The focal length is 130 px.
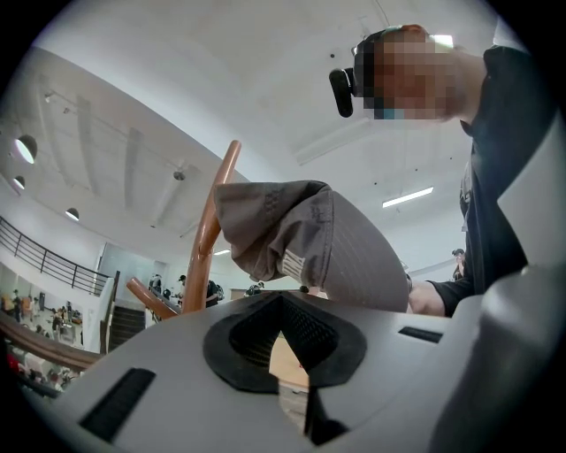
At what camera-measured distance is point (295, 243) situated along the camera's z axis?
10.2 cm

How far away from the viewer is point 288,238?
0.111 metres

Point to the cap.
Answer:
(310, 251)

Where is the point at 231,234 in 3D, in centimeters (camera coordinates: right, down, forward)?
(-5.0, 0.8, 12.2)

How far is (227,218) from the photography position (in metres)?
0.122

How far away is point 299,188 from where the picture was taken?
118mm

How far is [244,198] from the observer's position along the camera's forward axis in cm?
12.1

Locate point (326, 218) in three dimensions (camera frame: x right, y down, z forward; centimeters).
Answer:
(3.1, -0.5, 9.2)

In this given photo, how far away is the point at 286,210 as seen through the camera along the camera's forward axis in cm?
12.1

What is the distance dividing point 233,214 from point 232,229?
0.047ft

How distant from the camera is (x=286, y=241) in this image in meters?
0.112

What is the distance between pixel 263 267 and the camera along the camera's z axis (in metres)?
0.136

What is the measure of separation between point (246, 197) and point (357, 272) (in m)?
0.107
